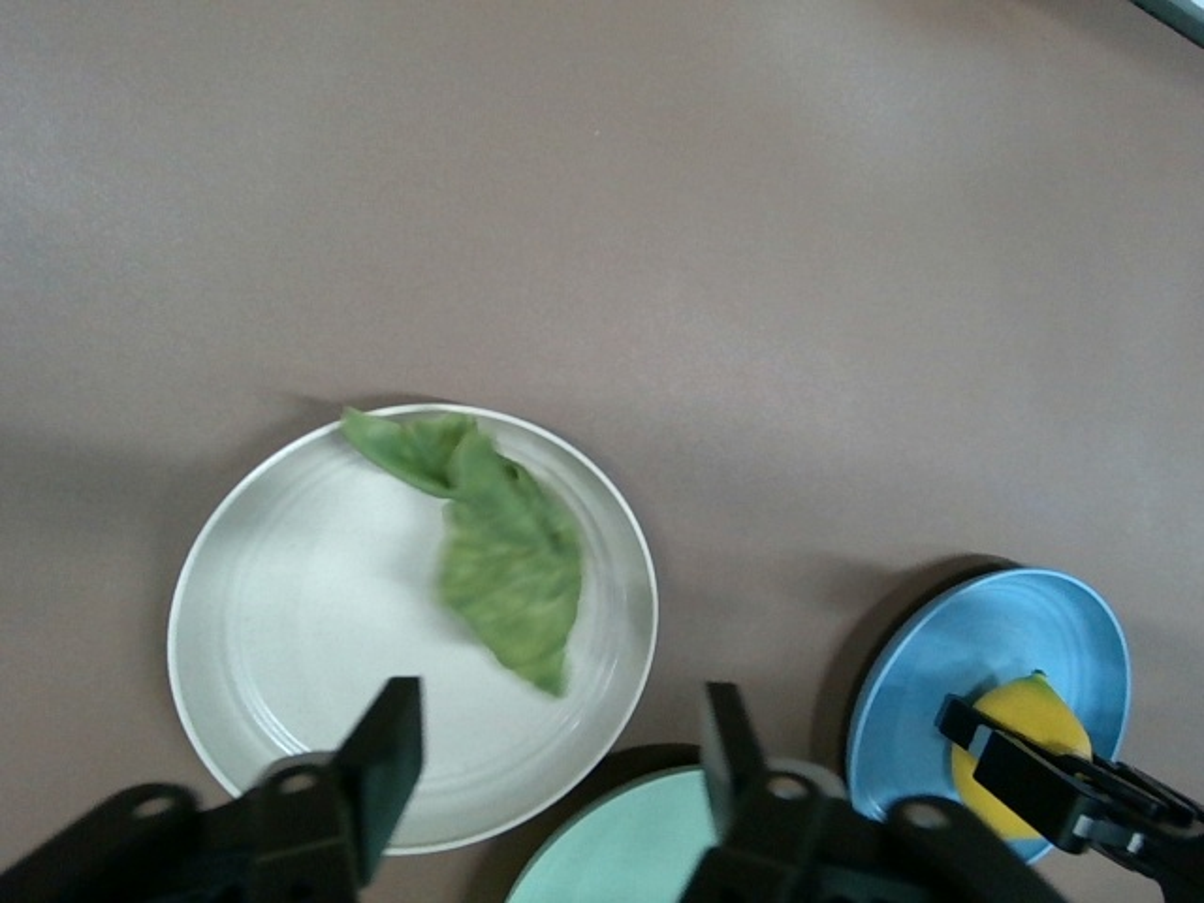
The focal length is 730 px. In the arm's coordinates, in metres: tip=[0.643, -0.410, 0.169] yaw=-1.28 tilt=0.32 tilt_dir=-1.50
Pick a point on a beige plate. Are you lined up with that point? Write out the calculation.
Beige plate: pixel (285, 642)
Spot straight below the gripper: (475, 559)
Gap right in the image ≈ -0.078 m
Gap up in the image ≈ -0.033 m
Image right, in the arm's axes = (cos(yaw), sin(yaw)) = (cos(-1.28), sin(-1.28)) = (0.287, -0.958)
Image up, in the arm's axes = (-sin(yaw), cos(yaw)) = (0.958, 0.287)
Move = gap right * image right + gap up * image up = -0.078 * (0.287, -0.958) + (-0.033) * (0.958, 0.287) = (-0.054, 0.065) m
Target = tip + move = (0.643, -0.410) + (-0.054, 0.065) = (0.589, -0.345) m
Distance to move = sqrt((-0.054)^2 + 0.065^2) = 0.085 m
Lined up (within 0.02 m)? 0.085 >= 0.02, so no
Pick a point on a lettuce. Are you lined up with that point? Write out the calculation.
Lettuce: pixel (499, 555)
Spot straight below the gripper: (475, 559)
Gap right in the image ≈ 0.010 m
Gap up in the image ≈ 0.001 m
Image right, in the arm's axes = (cos(yaw), sin(yaw)) = (cos(-1.28), sin(-1.28)) = (0.287, -0.958)
Image up, in the arm's axes = (-sin(yaw), cos(yaw)) = (0.958, 0.287)
Move = gap right * image right + gap up * image up = 0.010 * (0.287, -0.958) + 0.001 * (0.958, 0.287) = (0.004, -0.009) m
Target = tip + move = (0.643, -0.410) + (0.004, -0.009) = (0.647, -0.419) m
Distance to move = sqrt(0.004^2 + (-0.009)^2) = 0.010 m
Lined up (within 0.02 m)? 0.010 < 0.02, so yes
